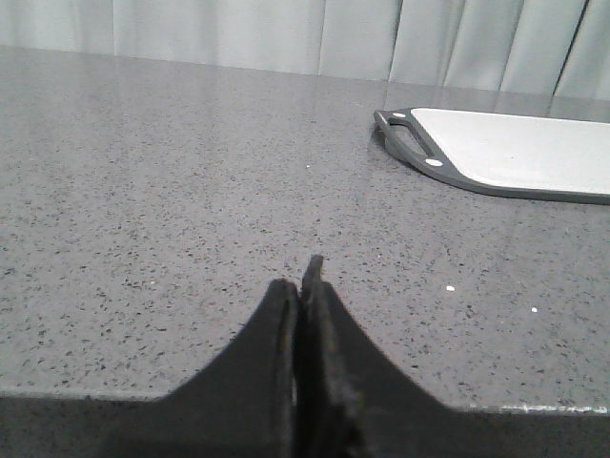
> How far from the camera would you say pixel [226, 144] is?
16.9 in.
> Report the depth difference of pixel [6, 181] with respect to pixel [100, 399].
5.7 in.
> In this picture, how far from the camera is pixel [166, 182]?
13.6 in.
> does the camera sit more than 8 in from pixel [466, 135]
Yes.
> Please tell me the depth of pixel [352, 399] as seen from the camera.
2.7 in.
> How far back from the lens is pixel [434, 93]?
27.8 in.
